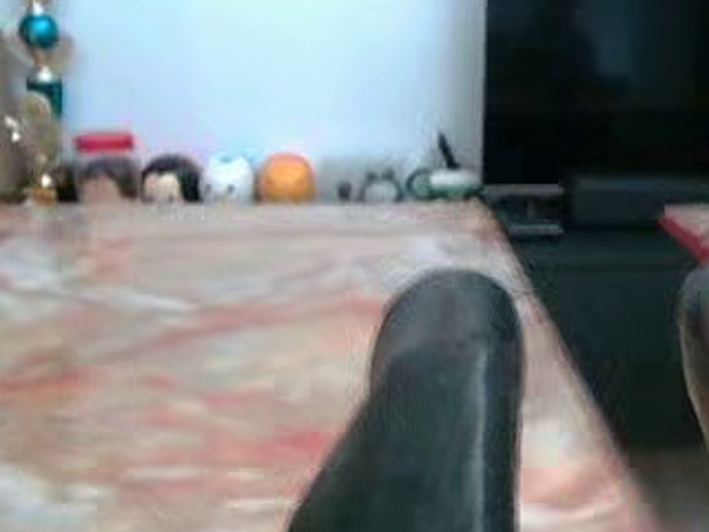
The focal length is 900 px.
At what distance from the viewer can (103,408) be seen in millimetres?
517

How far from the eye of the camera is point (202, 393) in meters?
0.532

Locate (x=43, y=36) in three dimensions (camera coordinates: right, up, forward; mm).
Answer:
(-510, 379, 1609)

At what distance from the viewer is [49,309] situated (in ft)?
2.265

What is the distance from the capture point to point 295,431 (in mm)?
478

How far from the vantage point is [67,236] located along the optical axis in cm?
92.2

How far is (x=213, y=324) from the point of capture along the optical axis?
647 millimetres

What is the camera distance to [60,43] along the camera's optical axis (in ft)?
5.345

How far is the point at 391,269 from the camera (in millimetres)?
780

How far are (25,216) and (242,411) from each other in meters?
0.580

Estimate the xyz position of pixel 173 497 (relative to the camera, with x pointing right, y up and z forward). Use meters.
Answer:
(-0.081, -0.106, 0.418)

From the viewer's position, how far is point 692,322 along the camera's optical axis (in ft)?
0.313

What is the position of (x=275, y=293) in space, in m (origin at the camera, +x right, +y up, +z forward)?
(-0.059, -0.023, 0.714)
